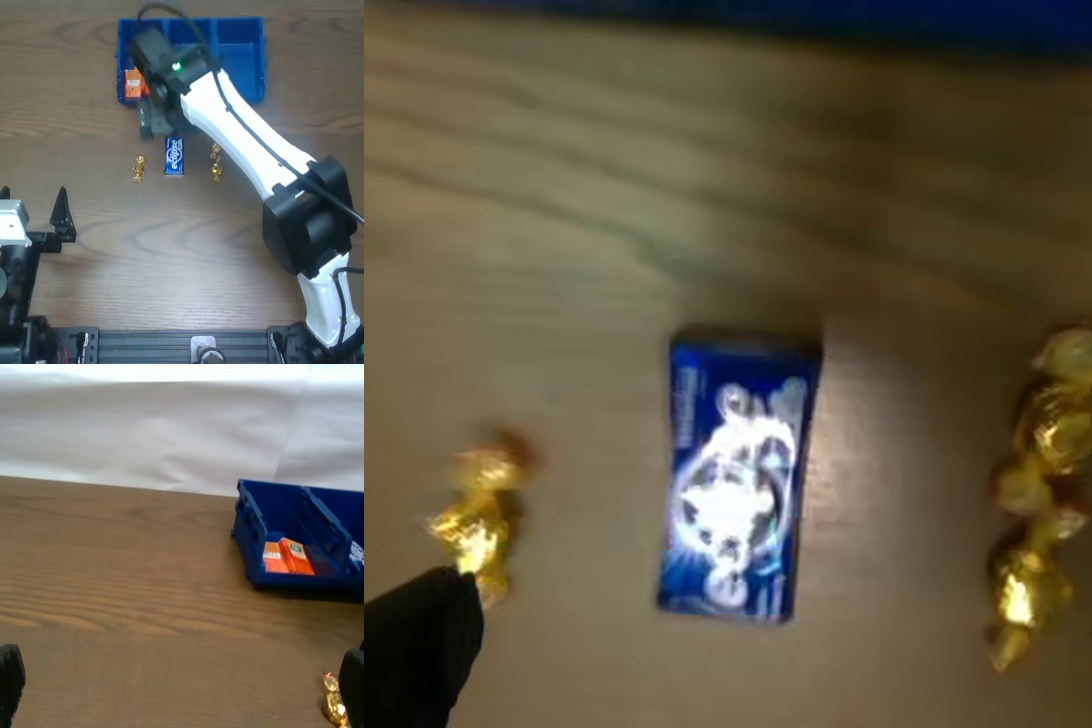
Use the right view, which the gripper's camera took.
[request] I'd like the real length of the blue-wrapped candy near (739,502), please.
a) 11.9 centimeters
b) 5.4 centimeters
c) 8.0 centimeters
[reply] c
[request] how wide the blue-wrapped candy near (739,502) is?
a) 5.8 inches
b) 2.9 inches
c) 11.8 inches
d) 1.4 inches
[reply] d
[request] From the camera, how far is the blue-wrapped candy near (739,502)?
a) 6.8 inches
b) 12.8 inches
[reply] a
